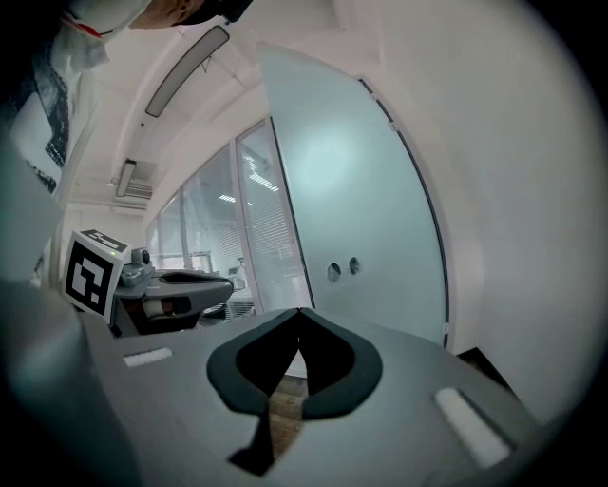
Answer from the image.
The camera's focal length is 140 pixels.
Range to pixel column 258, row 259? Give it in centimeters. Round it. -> 105
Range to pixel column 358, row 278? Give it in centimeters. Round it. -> 81
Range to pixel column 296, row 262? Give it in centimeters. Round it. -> 94
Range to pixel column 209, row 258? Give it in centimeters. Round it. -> 127
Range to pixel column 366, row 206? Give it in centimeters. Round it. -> 80
